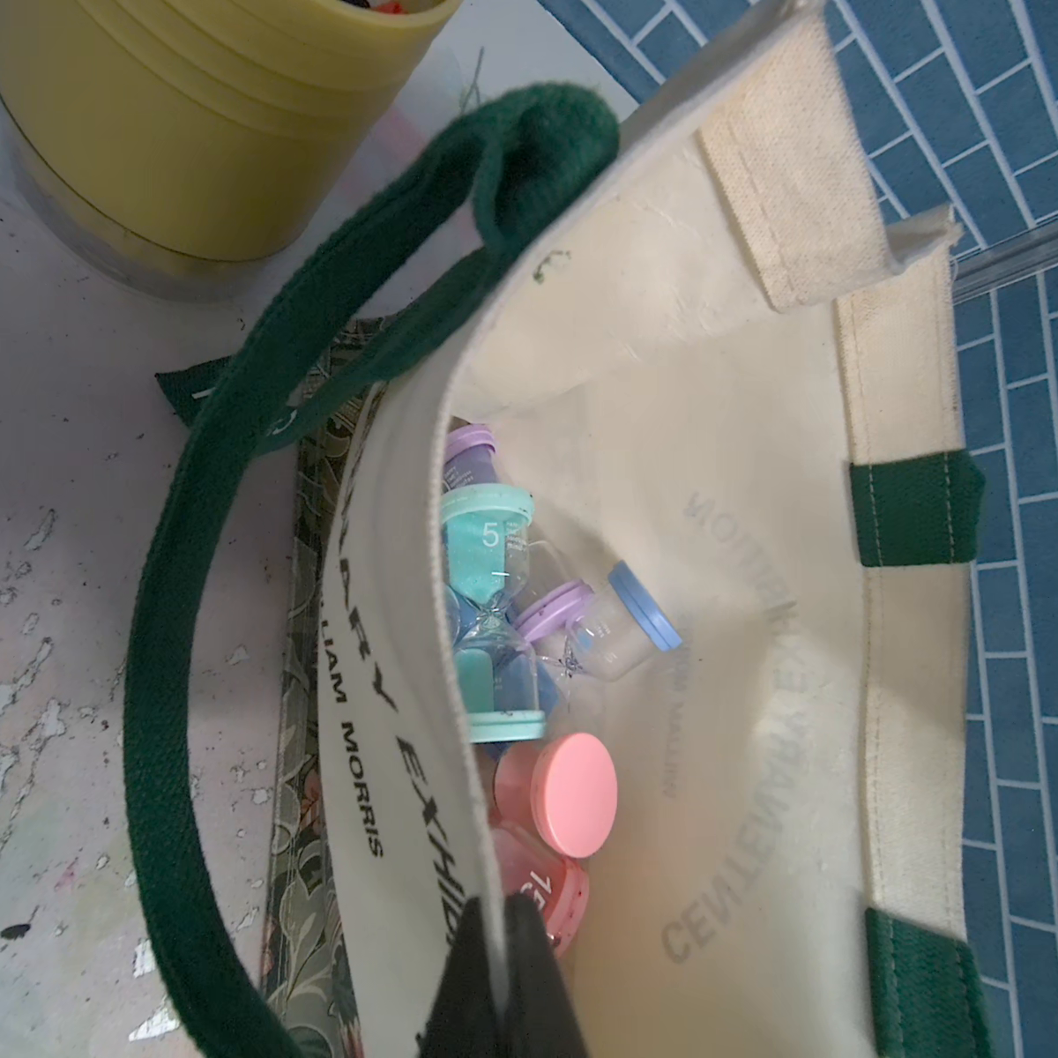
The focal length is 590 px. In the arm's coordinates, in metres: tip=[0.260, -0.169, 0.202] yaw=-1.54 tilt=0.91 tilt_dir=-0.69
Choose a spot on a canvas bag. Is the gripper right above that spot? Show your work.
Canvas bag: pixel (750, 299)
Where the gripper would land: (197, 743)
Offset right in the picture ≈ 0.098 m
Offset up in the picture ≈ 0.133 m
Picture right, in the arm's axes = (cos(yaw), sin(yaw)) = (cos(-1.54), sin(-1.54)) = (0.031, -1.000)
Picture up, in the arm's axes = (-sin(yaw), cos(yaw)) = (1.000, 0.031)
Move = offset right × picture right + offset up × picture up = 0.098 × (0.031, -1.000) + 0.133 × (1.000, 0.031) = (0.136, -0.094) m
Goal = tip + move = (0.260, -0.169) + (0.136, -0.094) = (0.396, -0.263) m
Length of the move = √(0.136² + (-0.094)²) = 0.165 m
Lined up (within 0.02 m)? 0.165 ≥ 0.02, so no
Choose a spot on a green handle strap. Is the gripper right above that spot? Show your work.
Green handle strap: pixel (521, 156)
Where the gripper would land: (197, 743)
Offset right in the picture ≈ -0.010 m (measured parallel to the ground, though from here the point appears right of the landing spot)
Offset up in the picture ≈ 0.108 m
Picture right, in the arm's axes = (cos(yaw), sin(yaw)) = (cos(-1.54), sin(-1.54)) = (0.031, -1.000)
Picture up, in the arm's axes = (-sin(yaw), cos(yaw)) = (1.000, 0.031)
Move = offset right × picture right + offset up × picture up = -0.010 × (0.031, -1.000) + 0.108 × (1.000, 0.031) = (0.108, 0.013) m
Goal = tip + move = (0.260, -0.169) + (0.108, 0.013) = (0.368, -0.156) m
Length of the move = √(0.108² + 0.013²) = 0.109 m
Lined up (within 0.02 m)? 0.109 ≥ 0.02, so no
